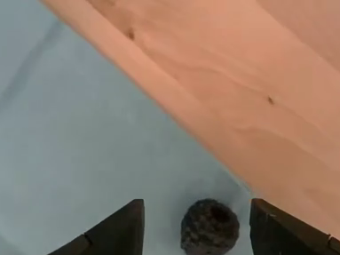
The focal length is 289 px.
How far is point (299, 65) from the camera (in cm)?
12.1
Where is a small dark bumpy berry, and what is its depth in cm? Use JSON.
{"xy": [210, 228], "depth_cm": 11.4}
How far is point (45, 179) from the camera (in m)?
0.137
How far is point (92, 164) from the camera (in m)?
0.134
